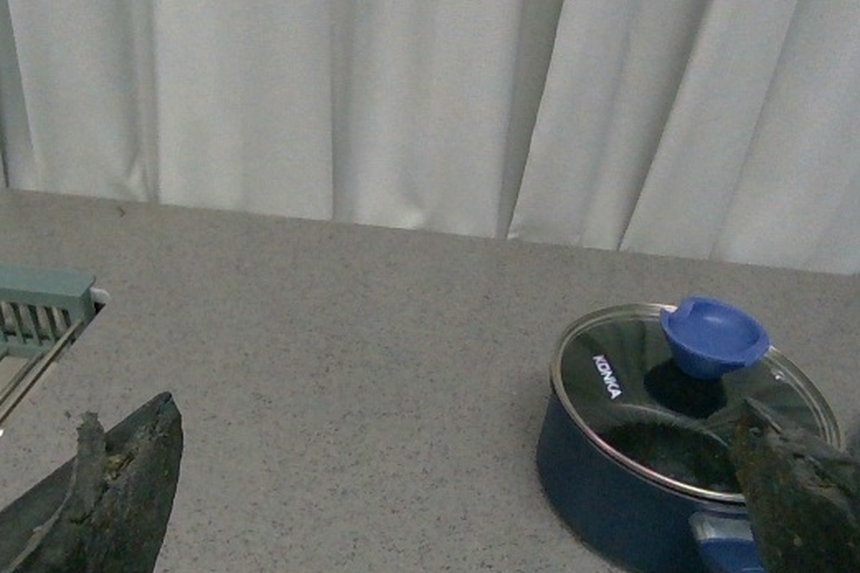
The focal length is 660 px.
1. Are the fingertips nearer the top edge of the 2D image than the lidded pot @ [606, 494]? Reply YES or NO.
YES
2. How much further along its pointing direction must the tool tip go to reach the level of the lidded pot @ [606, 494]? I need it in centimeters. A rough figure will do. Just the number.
19
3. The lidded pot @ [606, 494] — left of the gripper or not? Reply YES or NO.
NO
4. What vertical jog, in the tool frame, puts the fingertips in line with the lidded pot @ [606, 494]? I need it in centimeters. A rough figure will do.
21 down
